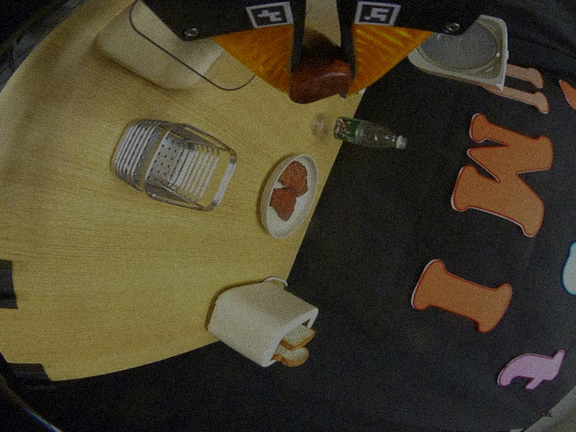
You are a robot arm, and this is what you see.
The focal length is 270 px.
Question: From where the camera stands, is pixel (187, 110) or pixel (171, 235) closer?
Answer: That's pixel (187, 110).

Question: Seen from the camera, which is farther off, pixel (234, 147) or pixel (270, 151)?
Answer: I think pixel (270, 151).

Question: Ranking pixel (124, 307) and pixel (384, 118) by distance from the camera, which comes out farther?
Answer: Pixel (384, 118) is deeper.

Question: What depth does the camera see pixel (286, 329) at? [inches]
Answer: That's 16.1 inches.

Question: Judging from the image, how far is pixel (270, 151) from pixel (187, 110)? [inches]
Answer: Approximately 8.6 inches.

